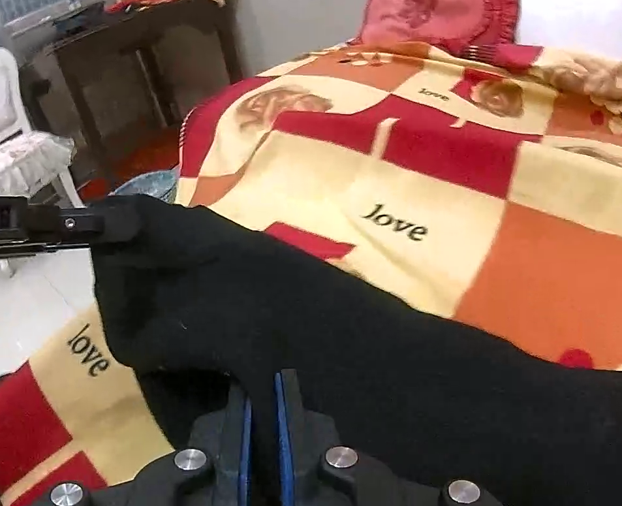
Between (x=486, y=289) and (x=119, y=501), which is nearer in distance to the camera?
(x=119, y=501)

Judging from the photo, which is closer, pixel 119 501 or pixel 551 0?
pixel 119 501

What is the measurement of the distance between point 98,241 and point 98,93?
7.789 ft

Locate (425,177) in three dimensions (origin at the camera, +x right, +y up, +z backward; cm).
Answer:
(9.8, 6.4, -33.0)

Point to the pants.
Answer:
[382, 350]

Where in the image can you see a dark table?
(134,49)

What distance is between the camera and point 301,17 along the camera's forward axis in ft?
4.769

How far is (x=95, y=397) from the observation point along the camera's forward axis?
22.7cm

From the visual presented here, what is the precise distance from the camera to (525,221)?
275mm

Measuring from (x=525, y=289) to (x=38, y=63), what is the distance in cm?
190.9

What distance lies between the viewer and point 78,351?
0.862 feet

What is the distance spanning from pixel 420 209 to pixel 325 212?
0.082 meters

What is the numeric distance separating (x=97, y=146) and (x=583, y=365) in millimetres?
1635

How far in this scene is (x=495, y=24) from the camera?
2.175 feet

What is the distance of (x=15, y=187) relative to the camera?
127.6 cm

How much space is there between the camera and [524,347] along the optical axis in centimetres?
20.9

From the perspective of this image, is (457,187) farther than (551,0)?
No

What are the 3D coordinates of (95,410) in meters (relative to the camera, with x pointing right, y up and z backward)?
(-0.138, -0.102, -0.219)

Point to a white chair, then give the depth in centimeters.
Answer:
(3,134), 143.6 centimeters

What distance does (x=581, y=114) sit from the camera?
22.74 inches
